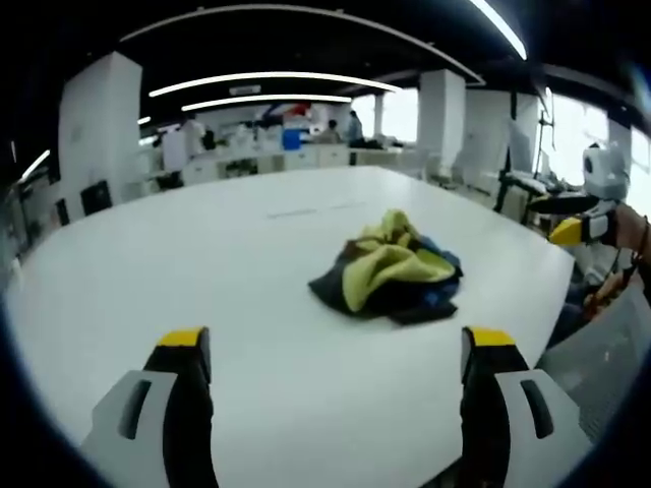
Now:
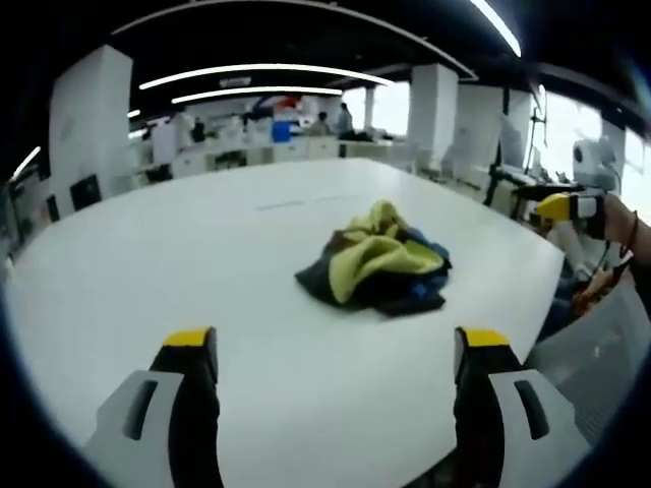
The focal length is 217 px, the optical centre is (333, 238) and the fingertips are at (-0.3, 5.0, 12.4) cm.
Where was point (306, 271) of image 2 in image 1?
[319, 280]
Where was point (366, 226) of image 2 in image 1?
[378, 235]
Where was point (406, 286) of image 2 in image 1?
[418, 295]
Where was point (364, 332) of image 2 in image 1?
[376, 340]
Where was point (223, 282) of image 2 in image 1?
[233, 288]
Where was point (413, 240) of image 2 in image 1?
[425, 249]
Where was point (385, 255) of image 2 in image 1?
[396, 265]
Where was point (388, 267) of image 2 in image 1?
[399, 277]
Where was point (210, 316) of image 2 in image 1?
[214, 320]
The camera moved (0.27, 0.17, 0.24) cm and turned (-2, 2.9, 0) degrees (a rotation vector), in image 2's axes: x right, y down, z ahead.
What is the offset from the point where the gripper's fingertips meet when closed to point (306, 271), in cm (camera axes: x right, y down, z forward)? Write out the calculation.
In image 1: (319, 280)
Lens distortion: small
Corrected for the turn = (319, 280) rotated by (2, -2.9, 0) degrees = (308, 272)
Disparity in x = 308 - 306 = 2 px, too small to triangulate
Depth: about 29.0 cm
Right of the camera = (x - centre x) * depth / focal length = (306 - 333) * 29.0 / 217 = -3.6 cm
Down from the camera = (y - centre y) * depth / focal length = (271 - 238) * 29.0 / 217 = 4.4 cm
Offset = (right, down, depth) - fingertips = (-3.6, 4.4, 29.0) - (-0.3, 5.0, 12.4) = (-3.3, -0.6, 16.6) cm
Is that point where the fingertips would close? no
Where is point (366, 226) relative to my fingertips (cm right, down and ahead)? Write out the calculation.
In image 1: (378, 235)
Lens distortion: small
Corrected for the turn = (378, 235) rotated by (2, -2.9, 0) degrees = (367, 227)
Disparity in x = 367 - 366 = 1 px, too small to triangulate
Depth: about 33.9 cm
Right of the camera: about 5.3 cm
Down from the camera: about -2.0 cm
Offset = (right, down, depth) - fingertips = (5.3, -2.0, 33.9) - (-0.3, 5.0, 12.4) = (5.6, -7.0, 21.5) cm
Is that point where the fingertips would close? no
